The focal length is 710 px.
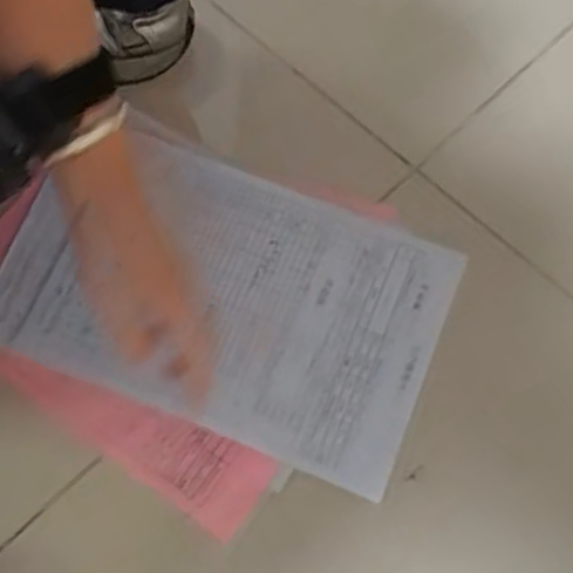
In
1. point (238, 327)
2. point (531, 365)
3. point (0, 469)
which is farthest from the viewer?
point (531, 365)

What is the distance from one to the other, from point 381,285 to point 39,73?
1.070ft

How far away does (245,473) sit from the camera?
1.677 ft

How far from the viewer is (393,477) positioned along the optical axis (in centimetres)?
52.9

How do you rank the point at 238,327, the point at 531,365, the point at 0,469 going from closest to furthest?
the point at 0,469 → the point at 238,327 → the point at 531,365

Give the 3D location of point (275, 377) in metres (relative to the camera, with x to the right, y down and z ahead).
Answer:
(-0.009, 0.070, 0.541)

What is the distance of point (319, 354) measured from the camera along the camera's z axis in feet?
1.81

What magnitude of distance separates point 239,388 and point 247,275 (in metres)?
0.09

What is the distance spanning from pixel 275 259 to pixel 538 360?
0.23 meters

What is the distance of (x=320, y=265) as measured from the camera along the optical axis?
0.58 metres

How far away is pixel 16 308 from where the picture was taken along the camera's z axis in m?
0.53

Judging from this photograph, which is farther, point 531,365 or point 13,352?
point 531,365

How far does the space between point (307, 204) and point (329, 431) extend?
0.611 feet

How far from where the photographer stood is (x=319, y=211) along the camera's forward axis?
59.7cm

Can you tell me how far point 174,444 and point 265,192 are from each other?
0.716ft

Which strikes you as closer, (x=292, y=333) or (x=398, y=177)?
(x=292, y=333)

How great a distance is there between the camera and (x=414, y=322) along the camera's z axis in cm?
57.0

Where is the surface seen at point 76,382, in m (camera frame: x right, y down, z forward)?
(-0.160, 0.074, 0.526)

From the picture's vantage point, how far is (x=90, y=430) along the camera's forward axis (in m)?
0.52

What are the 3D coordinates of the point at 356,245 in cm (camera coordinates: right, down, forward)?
(5.4, -3.1, 59.0)

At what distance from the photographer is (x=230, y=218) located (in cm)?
58.2

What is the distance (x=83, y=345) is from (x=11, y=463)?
104mm

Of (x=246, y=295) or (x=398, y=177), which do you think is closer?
(x=246, y=295)
